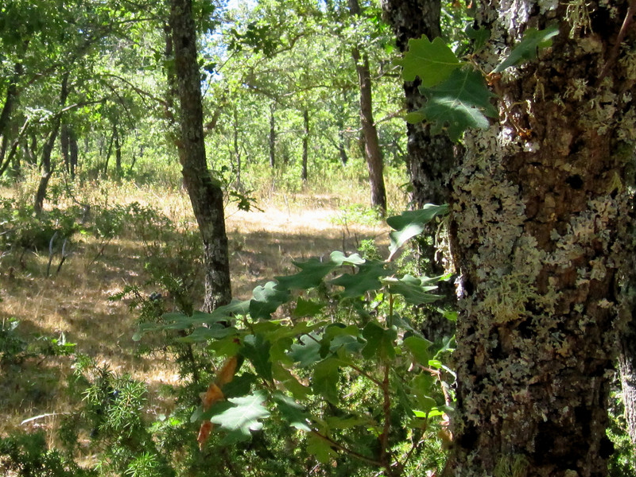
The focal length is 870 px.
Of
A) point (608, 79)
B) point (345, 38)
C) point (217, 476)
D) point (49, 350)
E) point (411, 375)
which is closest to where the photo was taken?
point (608, 79)

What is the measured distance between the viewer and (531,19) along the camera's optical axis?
4.81ft

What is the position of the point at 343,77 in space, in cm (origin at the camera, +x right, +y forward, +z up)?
(26, 1041, 189)

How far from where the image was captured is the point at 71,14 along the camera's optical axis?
31.6ft

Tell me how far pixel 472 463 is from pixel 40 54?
9.84 meters

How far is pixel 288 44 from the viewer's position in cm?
924

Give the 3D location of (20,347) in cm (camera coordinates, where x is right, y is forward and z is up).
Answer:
(-281, 793, -104)

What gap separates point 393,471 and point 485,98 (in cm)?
100

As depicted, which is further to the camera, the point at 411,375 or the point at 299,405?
the point at 411,375

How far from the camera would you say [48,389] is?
7366 mm

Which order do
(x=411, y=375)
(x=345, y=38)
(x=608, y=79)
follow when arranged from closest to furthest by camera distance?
(x=608, y=79) → (x=411, y=375) → (x=345, y=38)

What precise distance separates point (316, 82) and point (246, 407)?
34.2ft

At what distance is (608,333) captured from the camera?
1522 millimetres

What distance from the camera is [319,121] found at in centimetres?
3405

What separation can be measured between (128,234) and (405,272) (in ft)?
49.3

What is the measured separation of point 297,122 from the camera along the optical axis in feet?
100

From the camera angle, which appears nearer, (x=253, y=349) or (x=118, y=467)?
(x=253, y=349)

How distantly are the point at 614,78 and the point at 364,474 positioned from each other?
5.82ft

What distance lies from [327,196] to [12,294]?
15967 millimetres

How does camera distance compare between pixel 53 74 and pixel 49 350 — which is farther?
pixel 53 74

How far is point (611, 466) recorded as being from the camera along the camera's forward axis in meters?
4.12

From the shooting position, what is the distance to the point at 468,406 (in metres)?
1.57

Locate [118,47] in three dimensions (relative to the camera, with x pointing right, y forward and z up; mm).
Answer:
(-2936, 12569, 2840)
